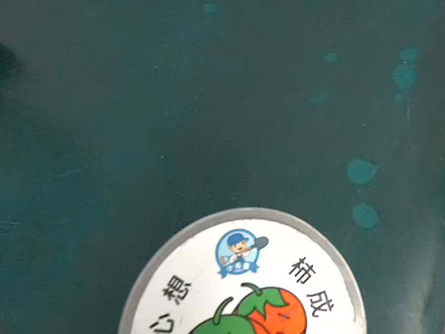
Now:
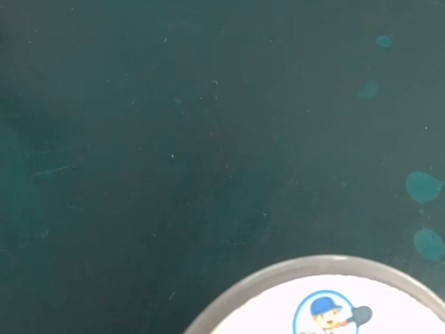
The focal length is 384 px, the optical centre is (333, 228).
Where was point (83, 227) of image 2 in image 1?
[94, 214]
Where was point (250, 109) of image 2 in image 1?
[223, 117]
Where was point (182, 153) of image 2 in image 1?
[169, 154]
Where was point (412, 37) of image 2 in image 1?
[354, 52]
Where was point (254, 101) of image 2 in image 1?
[226, 111]
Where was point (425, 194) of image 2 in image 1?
[362, 176]
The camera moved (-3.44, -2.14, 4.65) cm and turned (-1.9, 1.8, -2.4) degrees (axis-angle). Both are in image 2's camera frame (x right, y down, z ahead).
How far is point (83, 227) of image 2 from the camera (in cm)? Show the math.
In image 1: (94, 214)
Lens distortion: small
Corrected for the turn = (94, 214) rotated by (1.9, -1.8, 2.4) degrees = (77, 190)
Parallax in y = 190 - 227 = -37 px
Pixels from centre = 190 - 228 = -38 px
Depth = (focal length * move down - pixels from centre * move ahead) / parallax = (384 * (-2.14) - (-38) * 4.65) / (-37) = (-821.76 - (-176.7)) / (-37) = -645.06 / (-37) = 17.4 cm
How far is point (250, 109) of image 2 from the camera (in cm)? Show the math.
In image 1: (223, 117)
Lens distortion: small, but non-square pixels can throw off triangulation
Depth by eye: about 20.3 cm
